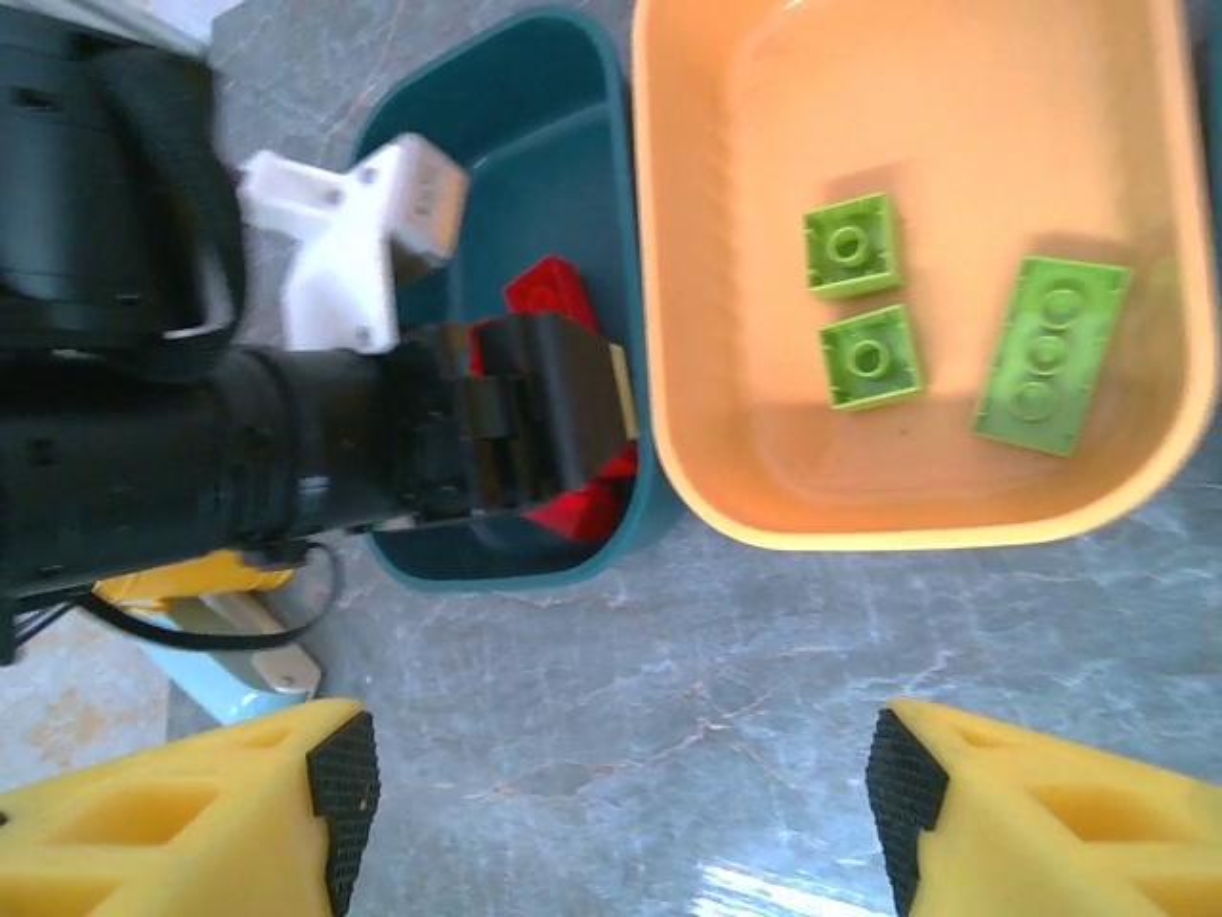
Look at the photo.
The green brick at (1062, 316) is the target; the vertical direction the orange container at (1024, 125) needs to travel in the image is down.
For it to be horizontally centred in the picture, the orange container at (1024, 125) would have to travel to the left.
